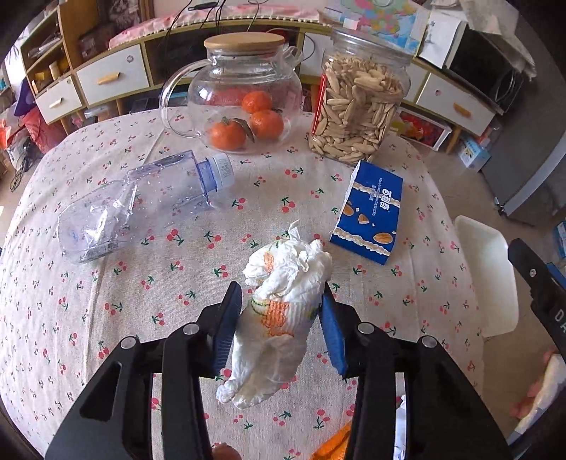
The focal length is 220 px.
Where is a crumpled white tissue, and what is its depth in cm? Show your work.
Pixel: (283, 301)
Endpoints: (245, 307), (310, 329)
Size in the image = √((310 − 245)² + (329 − 307)²) = 69 px
Physical size ≈ 3.4 cm
Distance from the camera = focal length × physical size / size in the image = 220 × 3.4 / 69 = 10.8 cm
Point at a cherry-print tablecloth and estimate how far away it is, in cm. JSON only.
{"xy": [106, 301], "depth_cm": 14.5}
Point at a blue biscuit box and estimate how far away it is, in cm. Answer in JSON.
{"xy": [371, 216], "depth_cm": 18.8}
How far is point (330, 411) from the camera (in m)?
0.12
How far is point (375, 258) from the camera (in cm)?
18.5
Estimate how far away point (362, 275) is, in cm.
18.1
